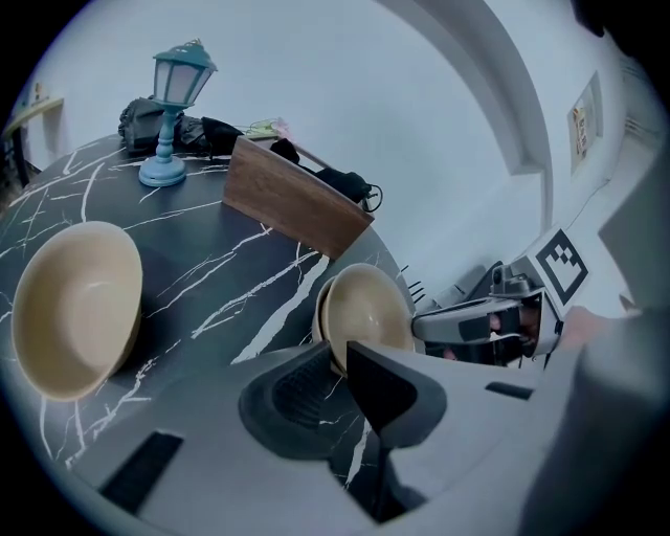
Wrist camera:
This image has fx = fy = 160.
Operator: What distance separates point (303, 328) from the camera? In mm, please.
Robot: about 158 mm
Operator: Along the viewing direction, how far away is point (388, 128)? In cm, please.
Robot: about 39.7 cm
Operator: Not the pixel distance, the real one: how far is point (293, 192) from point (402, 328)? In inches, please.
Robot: about 8.1 in
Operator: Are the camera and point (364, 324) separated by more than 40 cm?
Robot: no
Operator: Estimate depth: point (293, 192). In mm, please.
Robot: about 181 mm
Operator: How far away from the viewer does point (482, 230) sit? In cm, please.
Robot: about 70.5 cm
